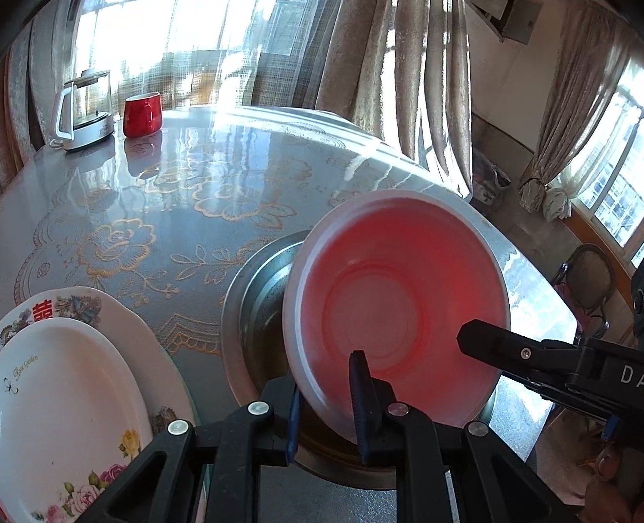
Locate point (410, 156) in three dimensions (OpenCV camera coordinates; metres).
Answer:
(0.360, -0.441, 0.987)

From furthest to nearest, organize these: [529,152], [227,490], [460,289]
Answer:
[529,152] → [460,289] → [227,490]

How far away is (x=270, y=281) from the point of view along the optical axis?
0.477 feet

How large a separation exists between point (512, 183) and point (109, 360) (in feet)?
7.477

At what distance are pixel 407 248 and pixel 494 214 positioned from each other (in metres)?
2.157

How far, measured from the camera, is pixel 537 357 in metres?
0.073

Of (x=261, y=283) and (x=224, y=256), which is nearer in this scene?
(x=261, y=283)

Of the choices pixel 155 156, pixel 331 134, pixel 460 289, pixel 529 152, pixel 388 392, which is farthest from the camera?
pixel 529 152

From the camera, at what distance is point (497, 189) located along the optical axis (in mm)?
1635

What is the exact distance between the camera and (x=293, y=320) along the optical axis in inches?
3.44

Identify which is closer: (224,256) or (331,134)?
(224,256)

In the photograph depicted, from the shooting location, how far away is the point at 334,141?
0.554 meters

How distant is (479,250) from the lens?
11.6 centimetres

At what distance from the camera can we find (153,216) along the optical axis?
9.39 inches

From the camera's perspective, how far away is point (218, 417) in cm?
12.7

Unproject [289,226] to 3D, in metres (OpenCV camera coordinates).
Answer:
(-0.035, -0.037, 0.275)

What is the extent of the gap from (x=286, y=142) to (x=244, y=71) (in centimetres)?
63.6

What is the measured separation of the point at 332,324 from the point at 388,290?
1.40 inches

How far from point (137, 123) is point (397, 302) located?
54.6cm

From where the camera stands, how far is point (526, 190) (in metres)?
1.413

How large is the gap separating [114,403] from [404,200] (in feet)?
0.600

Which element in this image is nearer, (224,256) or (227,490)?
(227,490)

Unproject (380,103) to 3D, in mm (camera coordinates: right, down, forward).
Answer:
(211, -591, 830)
